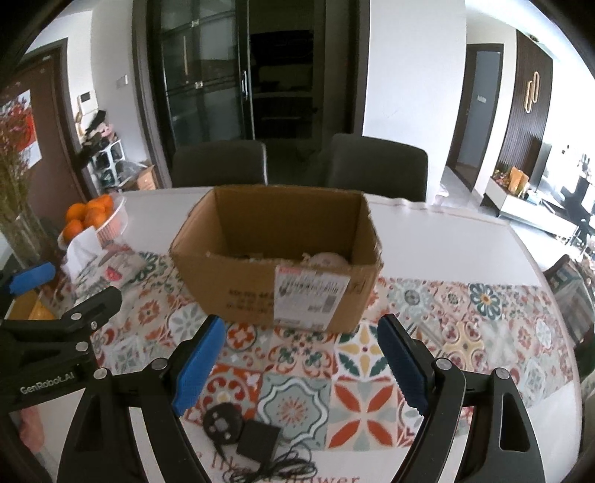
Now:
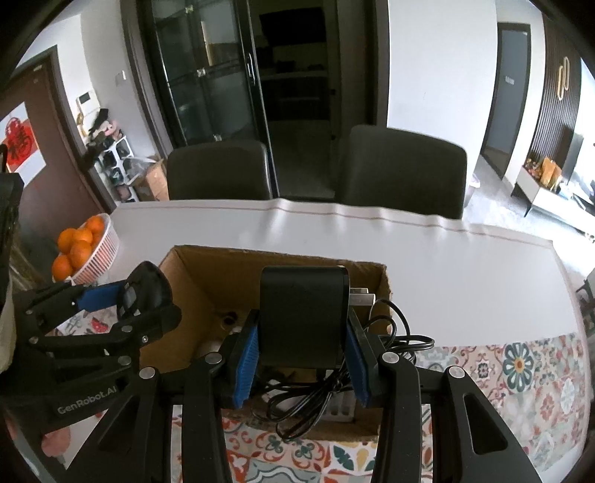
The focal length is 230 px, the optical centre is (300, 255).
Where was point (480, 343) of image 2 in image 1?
[446, 280]
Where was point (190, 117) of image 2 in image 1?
[181, 128]
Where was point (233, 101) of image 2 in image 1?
[225, 114]
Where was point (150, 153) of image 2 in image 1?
[142, 158]
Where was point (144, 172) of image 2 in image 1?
[135, 175]
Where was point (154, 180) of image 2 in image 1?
[144, 185]
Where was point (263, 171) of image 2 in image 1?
[262, 167]
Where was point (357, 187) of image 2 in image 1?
[337, 184]
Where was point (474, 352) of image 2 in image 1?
[442, 286]
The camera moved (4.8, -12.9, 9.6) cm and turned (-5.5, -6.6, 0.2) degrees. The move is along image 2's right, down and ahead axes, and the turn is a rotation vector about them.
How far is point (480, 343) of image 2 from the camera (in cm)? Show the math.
In image 1: (446, 280)
Lens distortion: too large to triangulate
Depth ~ 26.3 cm
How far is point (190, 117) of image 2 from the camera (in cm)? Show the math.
In image 1: (181, 128)
Lens distortion: too large to triangulate
Depth ~ 126.5 cm
